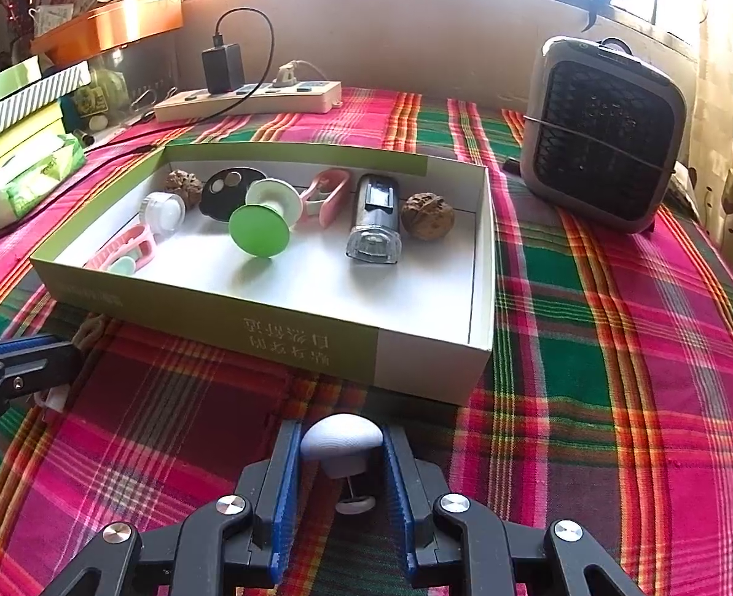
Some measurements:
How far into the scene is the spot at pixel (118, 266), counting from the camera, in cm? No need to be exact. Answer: Roughly 18 cm.
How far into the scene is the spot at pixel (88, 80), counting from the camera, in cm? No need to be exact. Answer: Roughly 39 cm.
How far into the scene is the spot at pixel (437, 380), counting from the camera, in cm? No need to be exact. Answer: Roughly 13 cm.
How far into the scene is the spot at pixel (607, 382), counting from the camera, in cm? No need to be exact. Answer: Roughly 15 cm.
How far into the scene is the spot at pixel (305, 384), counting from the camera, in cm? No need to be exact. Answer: Roughly 15 cm.
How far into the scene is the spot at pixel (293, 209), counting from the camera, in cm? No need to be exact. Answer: Roughly 21 cm.
